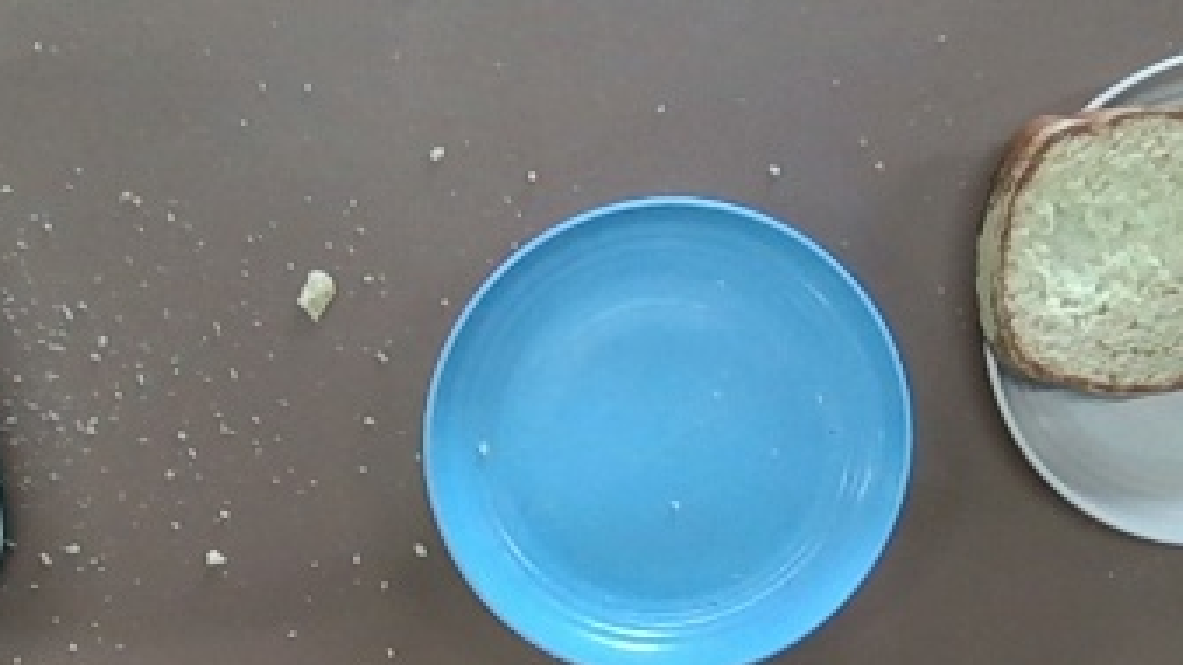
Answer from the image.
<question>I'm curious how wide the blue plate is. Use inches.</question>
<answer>7.7</answer>
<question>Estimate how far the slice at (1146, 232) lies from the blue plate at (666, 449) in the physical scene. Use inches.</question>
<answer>8.0</answer>
